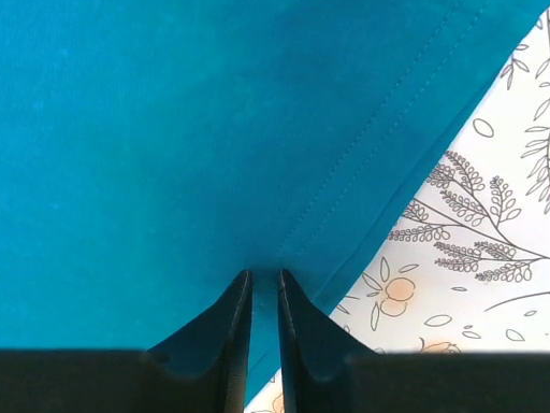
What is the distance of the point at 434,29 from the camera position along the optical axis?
117mm

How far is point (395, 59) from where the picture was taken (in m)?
0.120

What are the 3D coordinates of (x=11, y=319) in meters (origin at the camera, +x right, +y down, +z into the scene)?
(-0.105, 0.045, 0.163)

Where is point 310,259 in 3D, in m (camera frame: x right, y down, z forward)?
(0.012, 0.018, 0.146)

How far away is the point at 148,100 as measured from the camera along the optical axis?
0.127m

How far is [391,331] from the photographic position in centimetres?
16.2

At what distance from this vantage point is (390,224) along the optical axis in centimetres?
14.2

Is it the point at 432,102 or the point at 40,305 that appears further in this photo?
the point at 40,305

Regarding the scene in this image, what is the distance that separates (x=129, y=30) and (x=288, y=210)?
0.232 feet

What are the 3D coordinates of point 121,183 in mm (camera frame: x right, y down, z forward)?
(-50, -7, 137)

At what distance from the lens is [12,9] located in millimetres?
118

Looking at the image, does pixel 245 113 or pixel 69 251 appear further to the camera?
pixel 69 251

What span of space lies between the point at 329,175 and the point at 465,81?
4.7 centimetres

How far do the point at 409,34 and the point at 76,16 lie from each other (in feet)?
0.303

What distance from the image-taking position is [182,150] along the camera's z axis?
0.433 ft

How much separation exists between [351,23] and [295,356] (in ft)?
0.291

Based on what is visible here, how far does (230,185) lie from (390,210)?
5.3 centimetres

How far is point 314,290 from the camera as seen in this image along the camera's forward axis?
0.497ft

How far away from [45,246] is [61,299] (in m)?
0.023

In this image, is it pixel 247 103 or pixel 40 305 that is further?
pixel 40 305

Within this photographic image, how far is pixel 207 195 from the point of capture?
0.138 m
